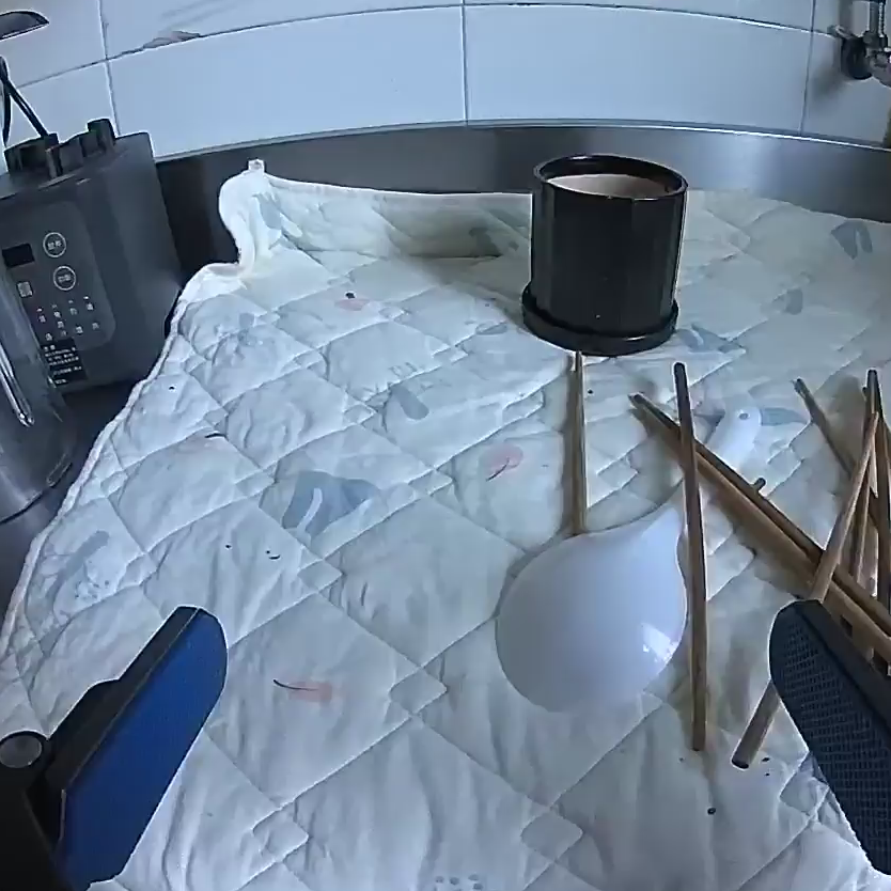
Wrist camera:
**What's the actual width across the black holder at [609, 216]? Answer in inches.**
Approximately 3.8 in

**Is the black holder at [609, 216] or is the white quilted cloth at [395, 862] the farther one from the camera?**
The black holder

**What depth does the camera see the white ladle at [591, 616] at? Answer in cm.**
Approximately 25.9 cm

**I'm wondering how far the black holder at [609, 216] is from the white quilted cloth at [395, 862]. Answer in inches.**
Approximately 13.7 in

